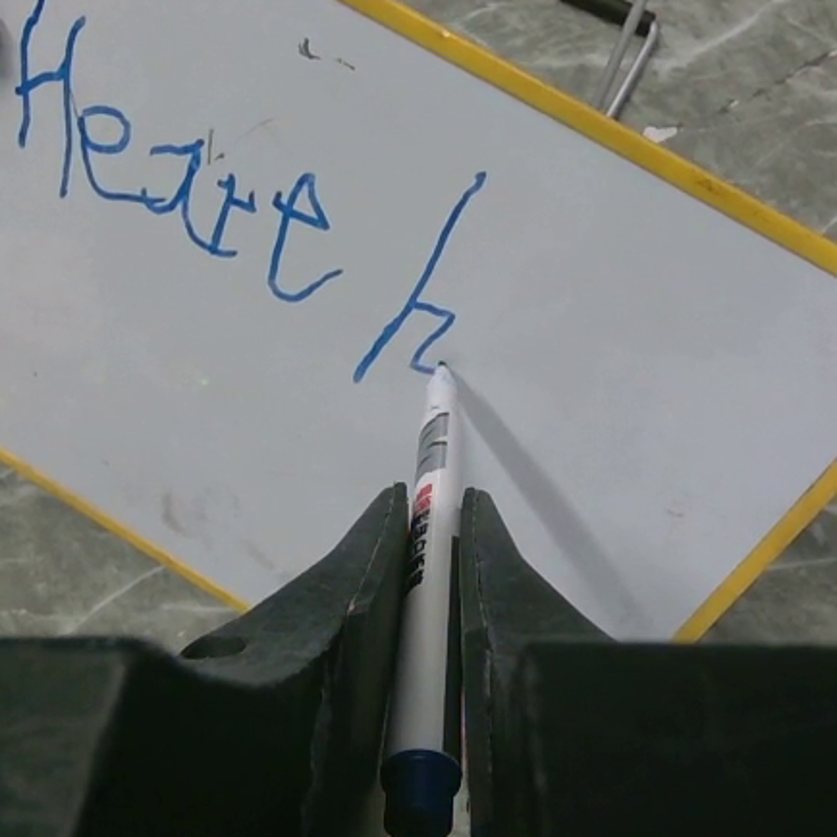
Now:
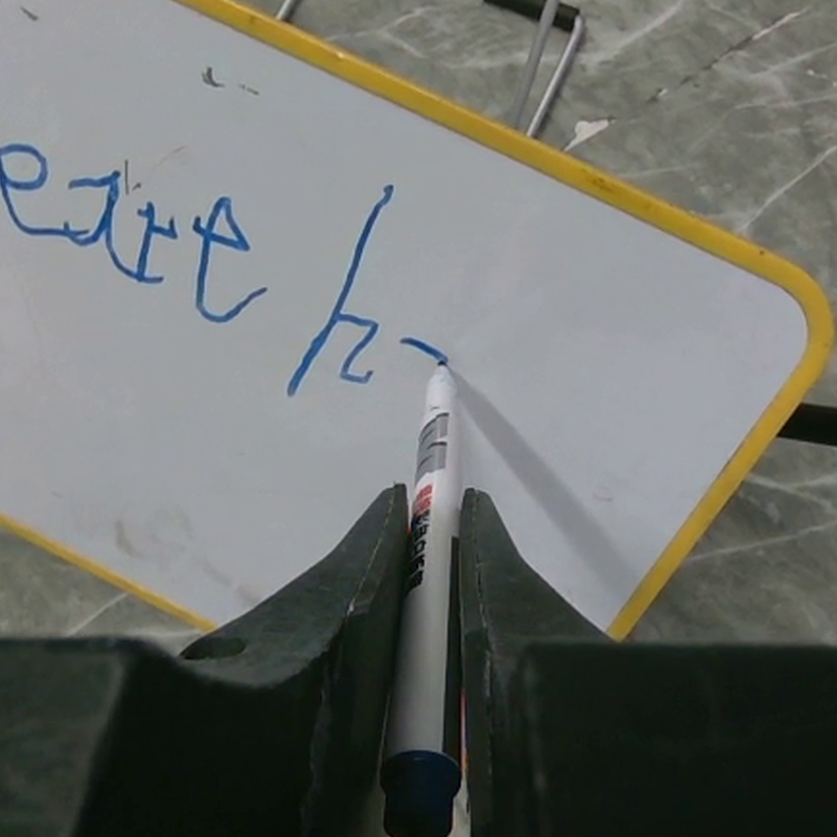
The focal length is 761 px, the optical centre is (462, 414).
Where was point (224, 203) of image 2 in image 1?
[308, 179]
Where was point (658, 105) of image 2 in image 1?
[729, 116]
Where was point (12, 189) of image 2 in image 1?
[92, 152]
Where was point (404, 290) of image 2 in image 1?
[489, 280]
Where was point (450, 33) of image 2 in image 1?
[523, 30]
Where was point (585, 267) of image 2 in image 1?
[677, 270]
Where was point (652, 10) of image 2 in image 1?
[729, 20]
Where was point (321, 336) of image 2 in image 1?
[394, 323]
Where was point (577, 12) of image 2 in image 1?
[653, 17]
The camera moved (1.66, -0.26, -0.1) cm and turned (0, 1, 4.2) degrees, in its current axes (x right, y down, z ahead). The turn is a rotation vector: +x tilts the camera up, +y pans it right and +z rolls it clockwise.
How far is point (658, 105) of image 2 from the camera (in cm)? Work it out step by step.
Same point in image 1: (729, 116)
Lens distortion: small
With the camera's turn undone = (729, 116) rotated by (0, -1, -4.2) degrees = (692, 100)
Shift in x = 692 - 658 = 34 px
Pixels from centre = 692 - 462 = 230 px
Depth = (focal length × move right - pixels from centre × move ahead) / shift = (761 × 1.66 - 230 × (-0.1)) / 34 = (1263.26 - (-23)) / 34 = 1286.26 / 34 = 37.8 cm
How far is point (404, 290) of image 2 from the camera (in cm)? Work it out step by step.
Same point in image 1: (489, 280)
Lens distortion: small
With the camera's turn undone = (489, 280) rotated by (0, -1, -4.2) degrees = (466, 279)
Shift in x = 466 - 404 = 62 px
Pixels from centre = 466 - 462 = 4 px
Depth = (focal length × move right - pixels from centre × move ahead) / shift = (761 × 1.66 - 4 × (-0.1)) / 62 = (1263.26 - (-0.4)) / 62 = 1263.66 / 62 = 20.4 cm
